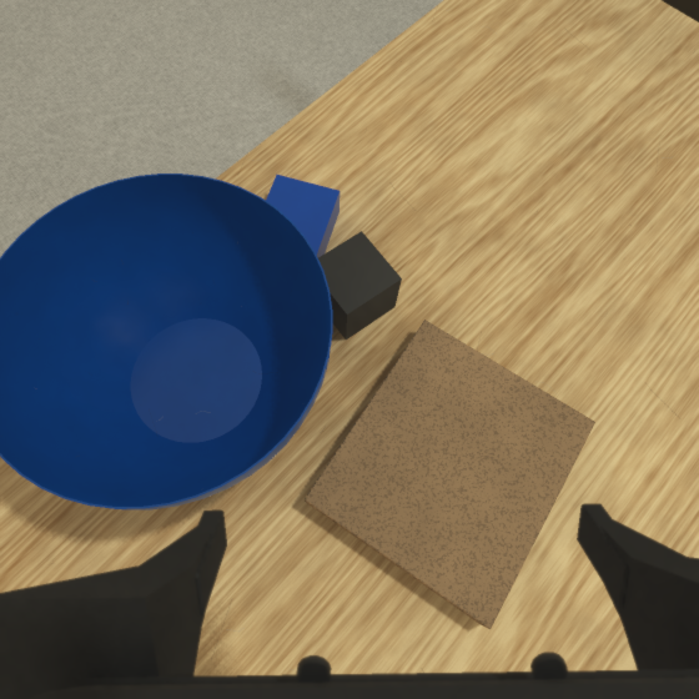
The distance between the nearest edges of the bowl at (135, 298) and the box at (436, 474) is 0.046 m.
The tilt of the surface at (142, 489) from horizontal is 63 degrees.
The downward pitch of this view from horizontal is 69 degrees.
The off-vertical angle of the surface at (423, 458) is 90 degrees.
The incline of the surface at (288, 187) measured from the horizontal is 0 degrees.
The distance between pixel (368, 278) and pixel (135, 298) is 0.202 m.
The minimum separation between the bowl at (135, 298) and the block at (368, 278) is 0.022 m.
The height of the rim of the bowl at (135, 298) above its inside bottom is 0.123 m.
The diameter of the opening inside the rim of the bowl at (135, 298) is 0.235 m.
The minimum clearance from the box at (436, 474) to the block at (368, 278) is 0.033 m.
